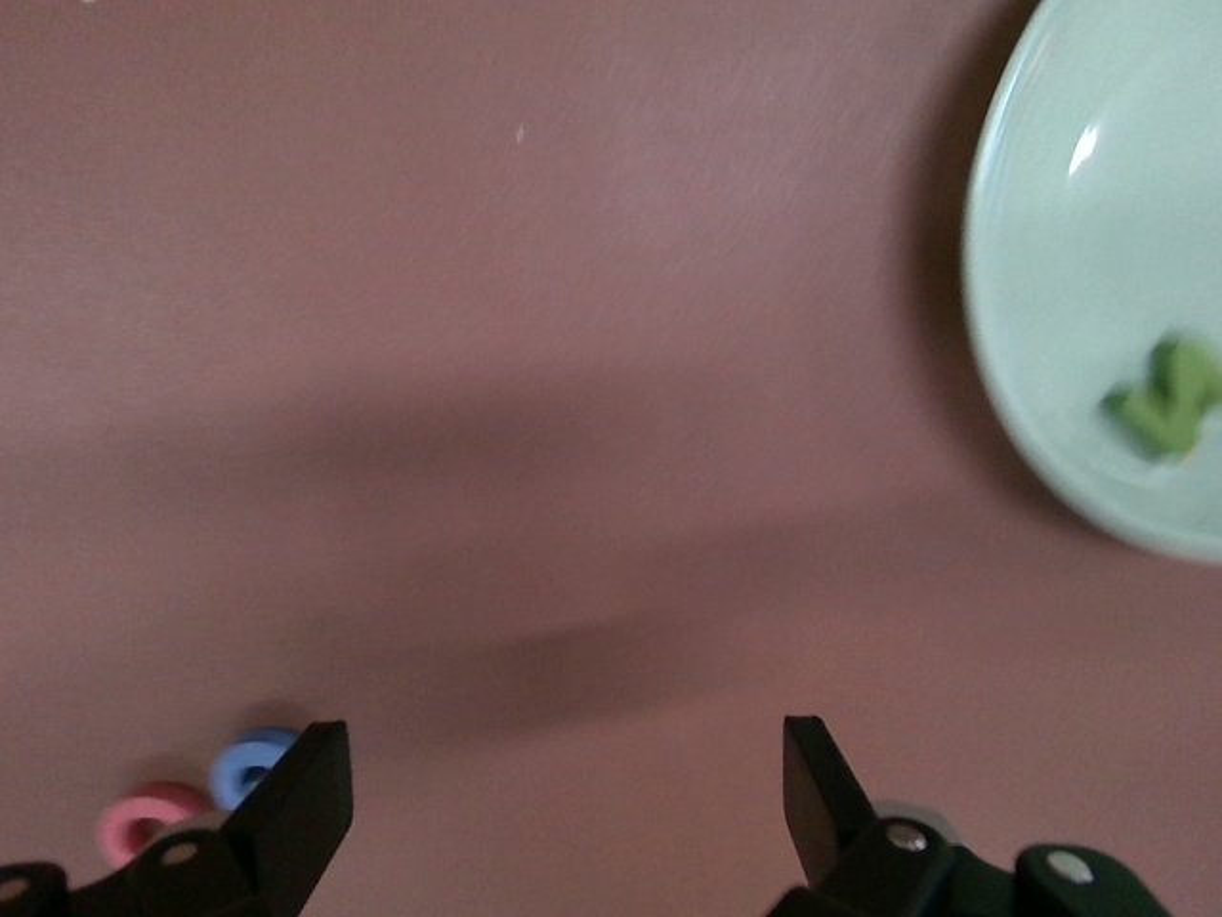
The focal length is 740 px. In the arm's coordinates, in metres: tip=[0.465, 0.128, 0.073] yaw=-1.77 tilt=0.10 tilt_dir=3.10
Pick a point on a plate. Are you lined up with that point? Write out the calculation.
Plate: pixel (1093, 247)
Spot straight below the gripper: (576, 595)
Offset right in the picture ≈ 0.156 m
Offset up in the picture ≈ 0.109 m
Picture right, in the arm's axes = (cos(yaw), sin(yaw)) = (cos(-1.77), sin(-1.77)) = (-0.198, -0.980)
Picture up, in the arm's axes = (-sin(yaw), cos(yaw)) = (0.980, -0.198)
Move = offset right · picture right + offset up · picture up = 0.156 · (-0.198, -0.980) + 0.109 · (0.980, -0.198) = (0.076, -0.174) m
Target = tip + move = (0.465, 0.128) + (0.076, -0.174) = (0.541, -0.046) m
Distance to move = √(0.076² + (-0.174)²) = 0.190 m
Lined up (within 0.02 m)? 0.190 ≥ 0.02, so no
